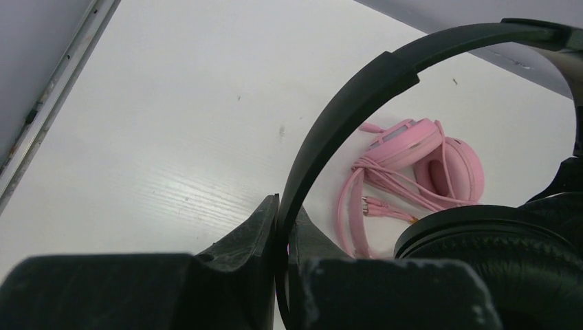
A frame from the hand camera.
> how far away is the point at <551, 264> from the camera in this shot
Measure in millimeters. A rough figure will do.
Approximately 98 mm.
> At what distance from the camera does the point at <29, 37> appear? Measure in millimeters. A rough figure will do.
It's 349 mm away.
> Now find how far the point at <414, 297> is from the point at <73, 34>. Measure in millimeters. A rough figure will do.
About 514 mm apart.
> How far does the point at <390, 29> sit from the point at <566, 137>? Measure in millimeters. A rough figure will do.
About 389 mm.
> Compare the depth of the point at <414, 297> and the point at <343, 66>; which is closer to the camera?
The nearer one is the point at <414, 297>.
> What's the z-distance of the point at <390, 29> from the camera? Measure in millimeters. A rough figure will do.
Around 502 mm.
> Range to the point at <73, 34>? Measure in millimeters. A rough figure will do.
Roughly 394 mm.
